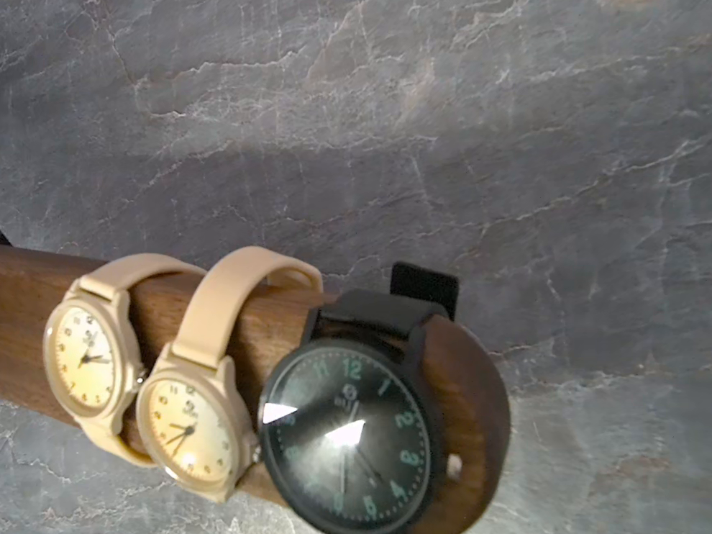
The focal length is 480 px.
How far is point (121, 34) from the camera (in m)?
0.268
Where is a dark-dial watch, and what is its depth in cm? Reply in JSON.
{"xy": [350, 429], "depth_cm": 9.9}
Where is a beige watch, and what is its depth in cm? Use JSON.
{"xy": [91, 354], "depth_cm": 13.1}
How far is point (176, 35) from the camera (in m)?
0.249
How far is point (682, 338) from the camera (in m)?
0.148
